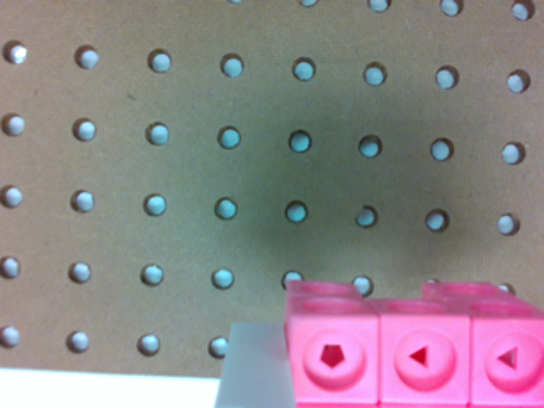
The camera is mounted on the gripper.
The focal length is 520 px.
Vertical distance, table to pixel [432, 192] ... 0.00 metres.
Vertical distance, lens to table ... 0.18 metres.
